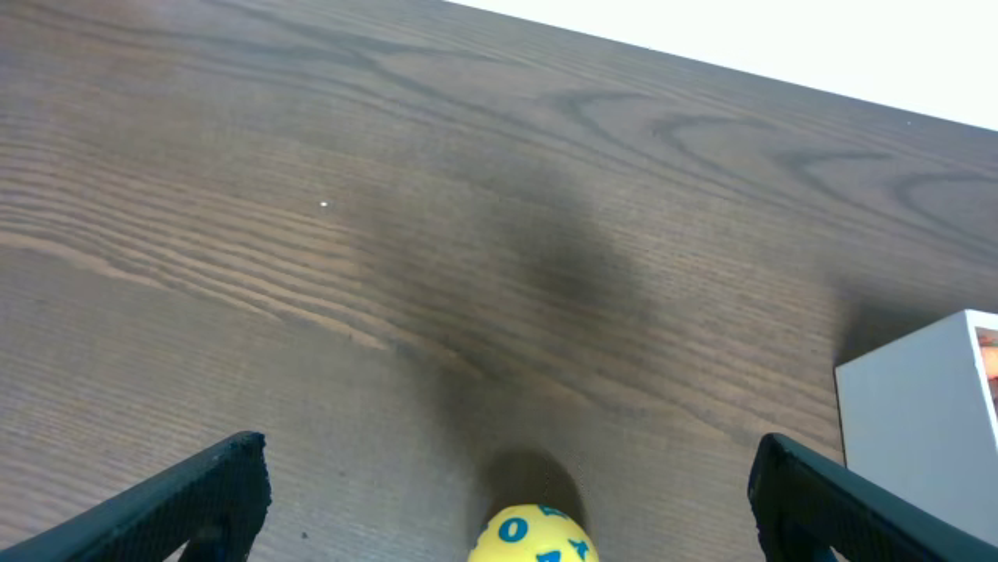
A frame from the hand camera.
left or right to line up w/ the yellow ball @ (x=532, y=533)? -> Right.
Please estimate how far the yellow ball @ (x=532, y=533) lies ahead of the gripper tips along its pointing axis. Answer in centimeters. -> 8.9 centimeters.
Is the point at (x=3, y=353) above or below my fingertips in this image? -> Above.
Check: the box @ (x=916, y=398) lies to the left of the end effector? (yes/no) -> No.
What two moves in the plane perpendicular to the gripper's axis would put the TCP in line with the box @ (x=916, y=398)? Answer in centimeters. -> Right by 22.8 centimeters; down by 10.8 centimeters.
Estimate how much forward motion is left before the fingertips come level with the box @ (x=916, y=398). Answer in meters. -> 0.151 meters.
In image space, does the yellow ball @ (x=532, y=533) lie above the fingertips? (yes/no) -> No.
